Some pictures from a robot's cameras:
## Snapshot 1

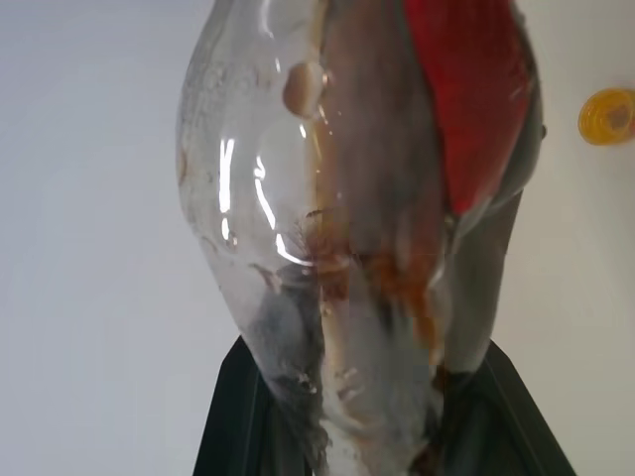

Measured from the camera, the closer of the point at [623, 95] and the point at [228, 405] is the point at [228, 405].
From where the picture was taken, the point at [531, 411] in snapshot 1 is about 0.068 m away.
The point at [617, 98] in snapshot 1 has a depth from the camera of 0.213 m.
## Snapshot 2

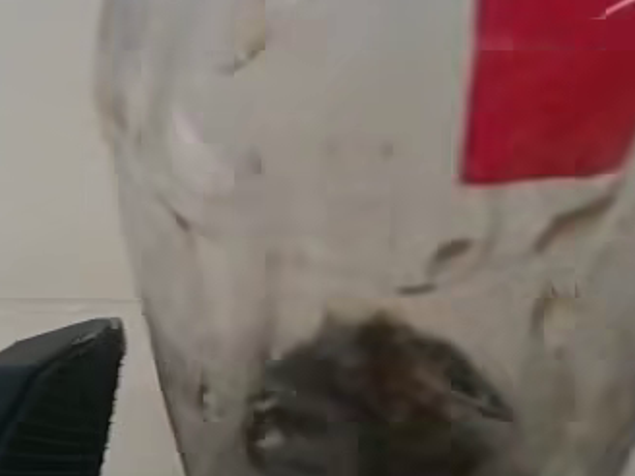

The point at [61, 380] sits 0.079 m from the camera.
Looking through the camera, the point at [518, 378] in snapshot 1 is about 0.075 m away.
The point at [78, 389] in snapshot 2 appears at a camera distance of 0.083 m.
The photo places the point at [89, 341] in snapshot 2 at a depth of 0.089 m.
